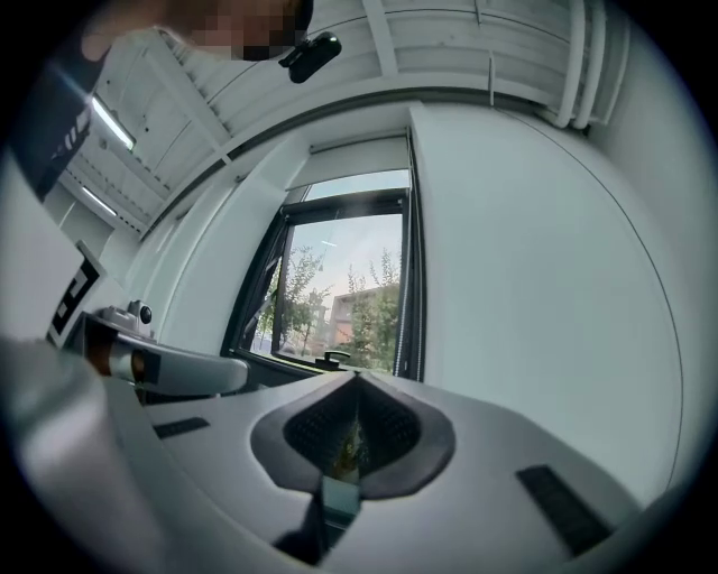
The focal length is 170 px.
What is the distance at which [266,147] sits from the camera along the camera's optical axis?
1047 millimetres

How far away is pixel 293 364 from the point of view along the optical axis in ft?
1.738

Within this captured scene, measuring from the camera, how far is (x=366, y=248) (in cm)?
80.5

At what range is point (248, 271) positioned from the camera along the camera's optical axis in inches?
27.78

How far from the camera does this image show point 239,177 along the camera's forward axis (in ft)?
4.203

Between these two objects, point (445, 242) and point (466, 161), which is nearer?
point (445, 242)

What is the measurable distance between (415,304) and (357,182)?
72.9 centimetres

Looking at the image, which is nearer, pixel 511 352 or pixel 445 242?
pixel 511 352

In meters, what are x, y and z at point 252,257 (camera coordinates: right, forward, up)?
(-0.523, 0.728, 0.156)

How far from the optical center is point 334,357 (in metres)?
0.717

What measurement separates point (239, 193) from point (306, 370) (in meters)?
0.798

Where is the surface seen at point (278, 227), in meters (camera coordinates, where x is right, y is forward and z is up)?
(-0.447, 0.833, 0.340)

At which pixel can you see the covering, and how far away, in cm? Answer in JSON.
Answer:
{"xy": [359, 160], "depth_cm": 85.3}

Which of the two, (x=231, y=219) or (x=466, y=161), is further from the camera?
(x=231, y=219)

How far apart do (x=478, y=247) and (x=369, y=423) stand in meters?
0.287

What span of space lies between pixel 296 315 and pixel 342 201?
60.9 cm

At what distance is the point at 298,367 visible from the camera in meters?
0.517

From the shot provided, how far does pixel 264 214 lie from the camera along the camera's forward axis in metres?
0.762
